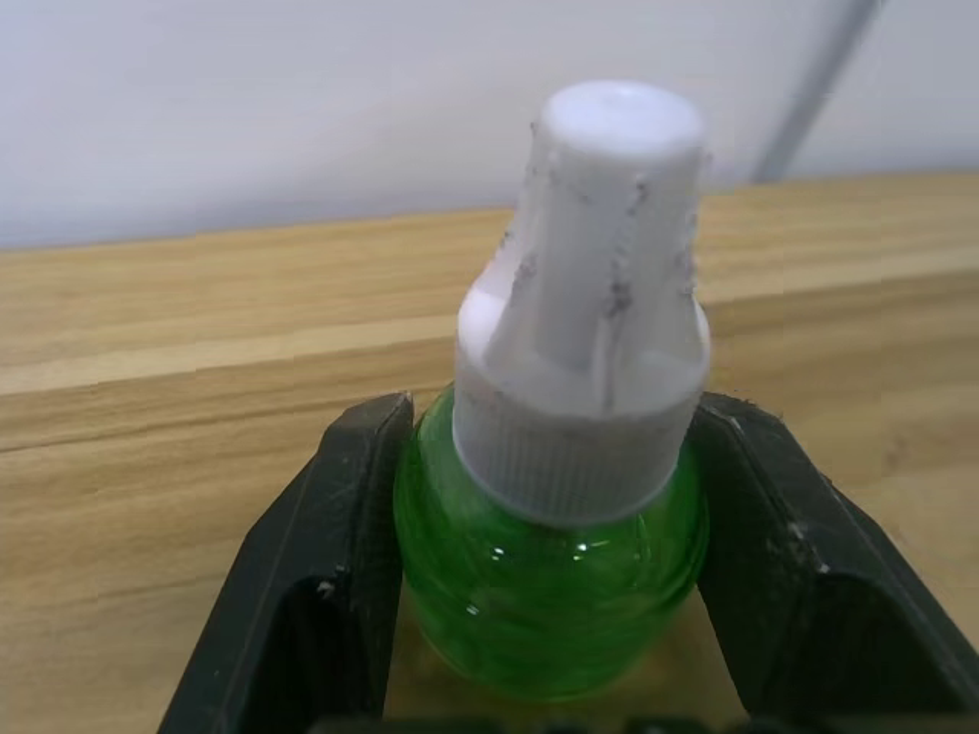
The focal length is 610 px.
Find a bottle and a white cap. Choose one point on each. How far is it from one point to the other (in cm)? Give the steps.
Bottle: at (552, 513), depth ≈ 6.3 cm
White cap: at (583, 352), depth ≈ 5.5 cm
Gap across the image ≈ 1.7 cm
Depth gap = 6.3 - 5.5 = 0.8 cm
Total distance = √(gap across the image² + depth gap²) = √(1.7² + 0.8²) = 1.9 cm
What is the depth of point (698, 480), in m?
0.075
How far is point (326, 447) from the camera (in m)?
0.071
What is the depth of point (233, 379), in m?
0.124
